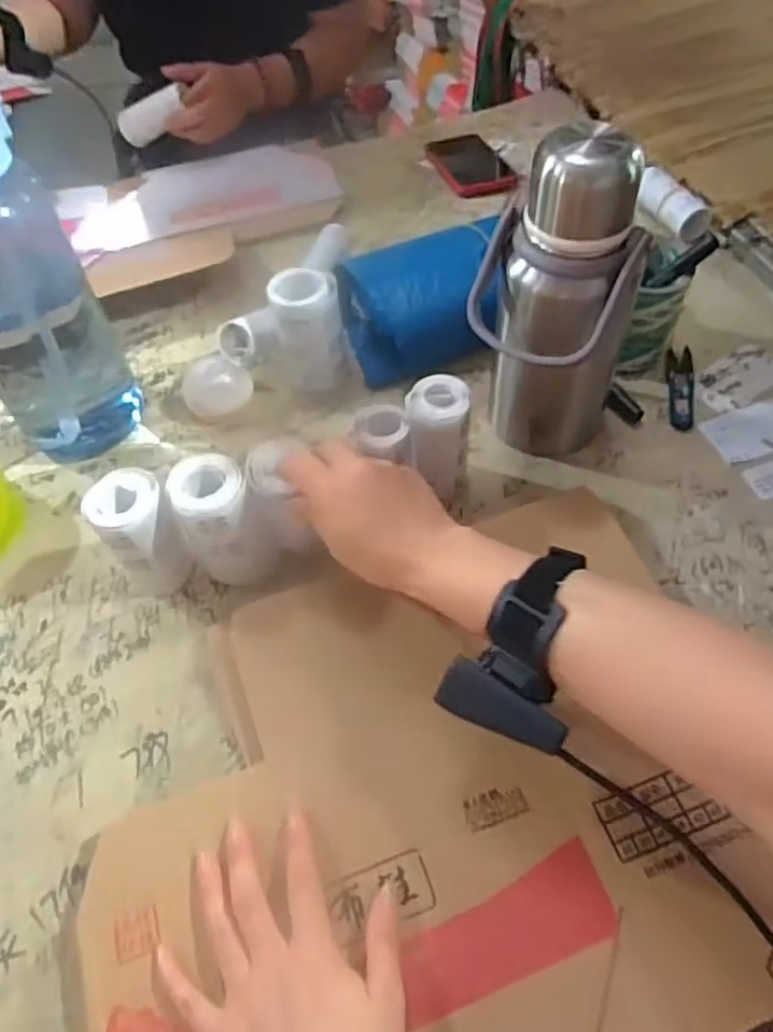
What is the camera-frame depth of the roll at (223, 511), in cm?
49.5
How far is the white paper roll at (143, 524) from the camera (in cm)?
49.2
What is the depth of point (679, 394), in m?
0.606
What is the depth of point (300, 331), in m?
0.580
